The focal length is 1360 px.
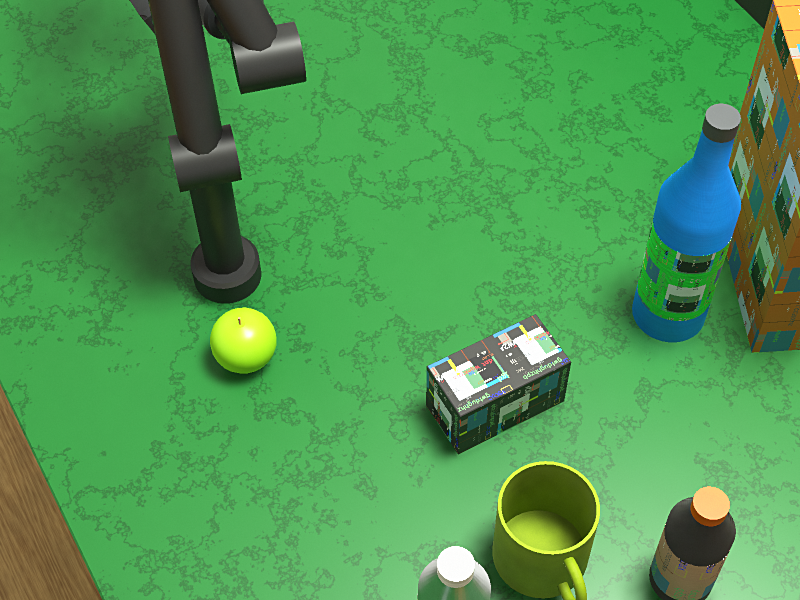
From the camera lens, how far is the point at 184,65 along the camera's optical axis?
120.1 cm

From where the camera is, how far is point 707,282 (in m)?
1.318

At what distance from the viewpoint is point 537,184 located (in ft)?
4.978

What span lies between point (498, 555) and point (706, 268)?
0.336 meters

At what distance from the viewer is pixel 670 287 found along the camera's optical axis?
1323mm

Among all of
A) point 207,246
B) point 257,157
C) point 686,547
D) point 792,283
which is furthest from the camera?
point 257,157

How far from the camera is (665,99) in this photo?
1588mm

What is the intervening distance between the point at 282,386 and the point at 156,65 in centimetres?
47.7

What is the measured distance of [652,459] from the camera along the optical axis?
4.339 ft

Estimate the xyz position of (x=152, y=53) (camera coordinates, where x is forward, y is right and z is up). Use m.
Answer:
(1.636, -0.297, 0.296)

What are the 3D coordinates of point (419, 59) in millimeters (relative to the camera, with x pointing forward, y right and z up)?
(1627, 23, 287)

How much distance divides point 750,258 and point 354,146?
1.515ft

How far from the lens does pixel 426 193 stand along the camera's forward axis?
151.1cm

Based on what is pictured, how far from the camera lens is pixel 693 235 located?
4.102 ft

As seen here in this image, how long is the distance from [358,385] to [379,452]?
3.11 inches

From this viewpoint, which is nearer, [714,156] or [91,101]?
[714,156]

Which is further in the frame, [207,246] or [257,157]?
[257,157]

